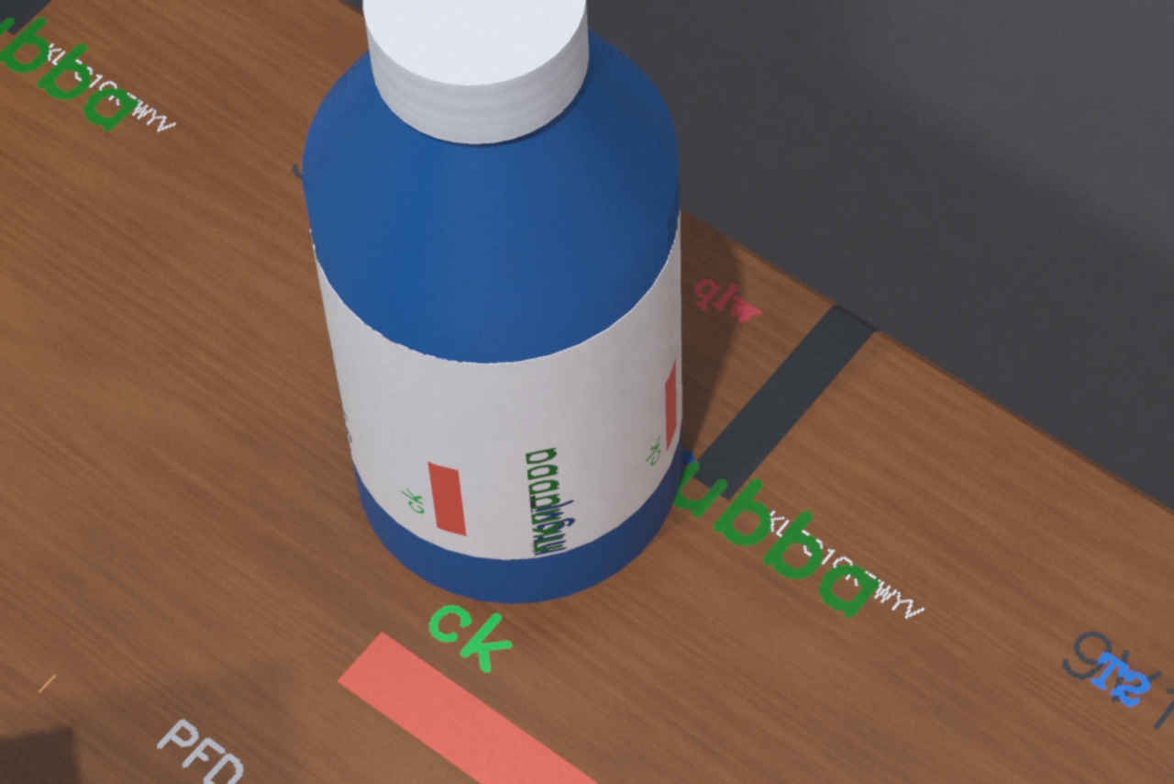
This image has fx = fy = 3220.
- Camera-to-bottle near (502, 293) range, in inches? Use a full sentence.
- Along the camera's viewing axis, the bottle near (502, 293) is 17.7 inches out.
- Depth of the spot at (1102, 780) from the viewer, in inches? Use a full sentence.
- Looking through the camera, the spot at (1102, 780) is about 19.8 inches away.
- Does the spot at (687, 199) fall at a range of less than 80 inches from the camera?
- yep
